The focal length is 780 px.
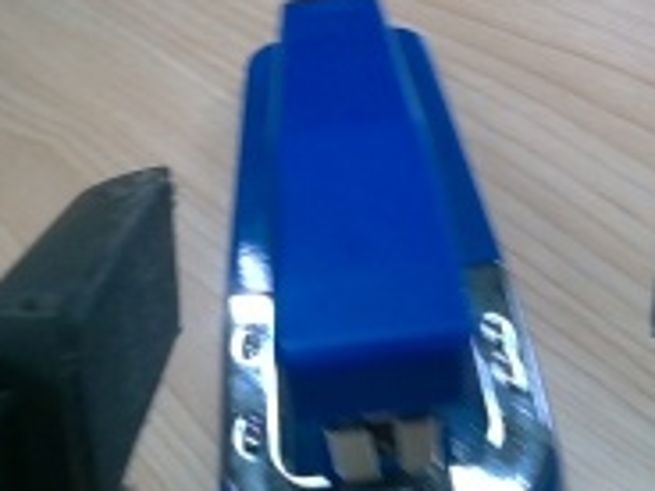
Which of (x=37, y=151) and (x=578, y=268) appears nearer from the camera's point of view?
(x=578, y=268)

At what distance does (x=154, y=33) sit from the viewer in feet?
0.76

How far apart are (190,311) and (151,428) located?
0.03m

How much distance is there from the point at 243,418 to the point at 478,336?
0.04m

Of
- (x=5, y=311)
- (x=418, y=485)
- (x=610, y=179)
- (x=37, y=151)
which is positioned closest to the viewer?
(x=5, y=311)

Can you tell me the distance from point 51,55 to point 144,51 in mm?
29

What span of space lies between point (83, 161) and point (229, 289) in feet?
0.23

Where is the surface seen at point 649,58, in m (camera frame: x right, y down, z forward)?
(0.087, -0.050, 0.202)

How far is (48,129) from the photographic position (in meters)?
0.21

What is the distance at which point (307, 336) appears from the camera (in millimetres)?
90

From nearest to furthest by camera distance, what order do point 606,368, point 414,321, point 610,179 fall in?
point 414,321, point 606,368, point 610,179

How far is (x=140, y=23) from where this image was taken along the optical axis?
9.28 inches

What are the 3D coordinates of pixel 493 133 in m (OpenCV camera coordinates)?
(0.041, -0.028, 0.190)

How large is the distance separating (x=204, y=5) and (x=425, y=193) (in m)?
0.16

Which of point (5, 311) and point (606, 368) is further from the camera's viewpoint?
point (606, 368)

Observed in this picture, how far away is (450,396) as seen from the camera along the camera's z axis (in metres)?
0.09

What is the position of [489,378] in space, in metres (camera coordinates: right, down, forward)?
(0.028, 0.023, 0.133)

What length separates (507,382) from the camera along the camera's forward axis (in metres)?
0.13

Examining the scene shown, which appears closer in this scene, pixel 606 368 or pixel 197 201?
pixel 606 368

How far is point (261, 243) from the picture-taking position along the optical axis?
161 mm

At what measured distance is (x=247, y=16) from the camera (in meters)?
0.23

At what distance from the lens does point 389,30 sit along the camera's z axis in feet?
0.49

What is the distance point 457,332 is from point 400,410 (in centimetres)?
1.3
